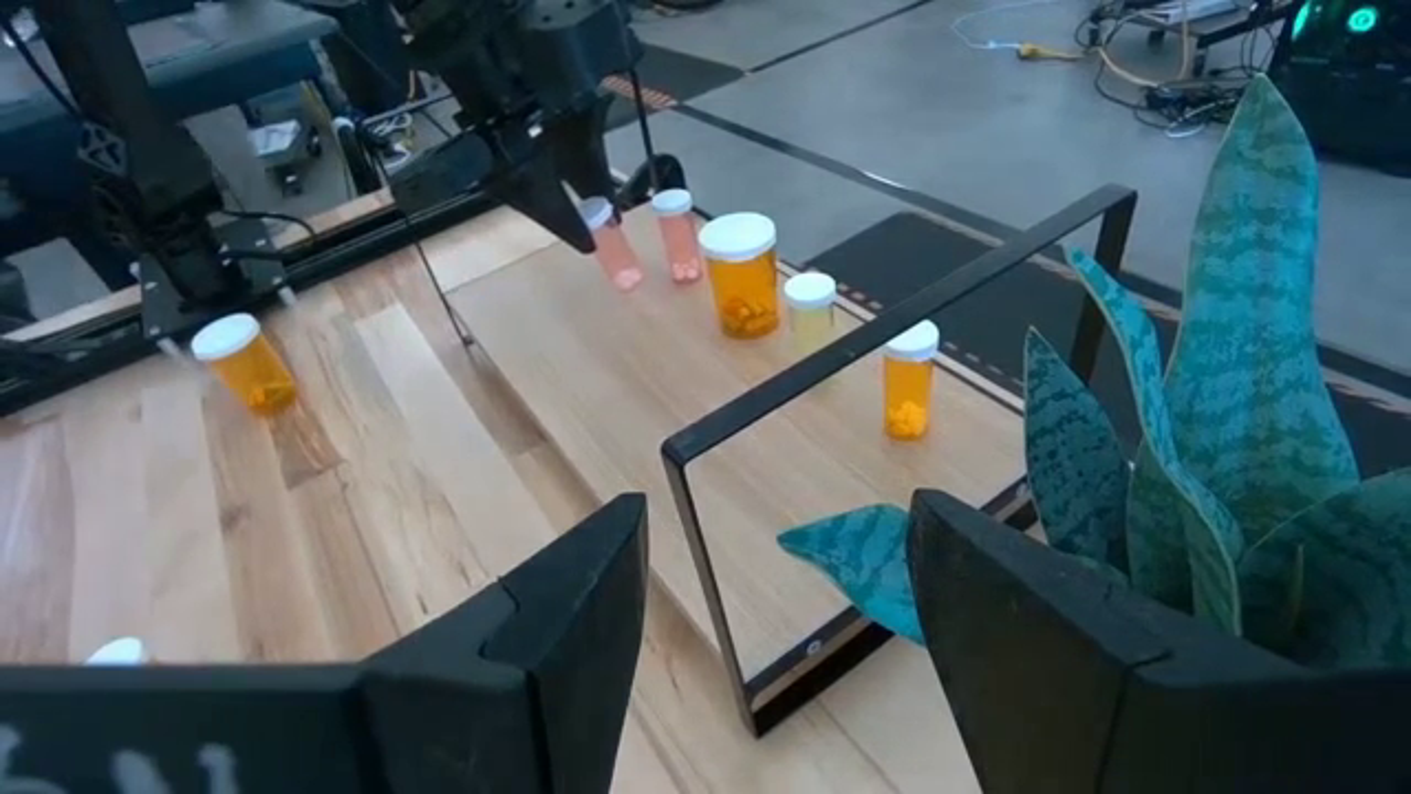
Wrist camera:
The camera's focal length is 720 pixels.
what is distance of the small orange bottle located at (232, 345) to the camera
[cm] 50.8
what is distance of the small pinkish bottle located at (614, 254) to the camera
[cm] 47.9
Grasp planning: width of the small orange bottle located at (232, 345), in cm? 4.2
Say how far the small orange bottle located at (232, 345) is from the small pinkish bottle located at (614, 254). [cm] 28.6
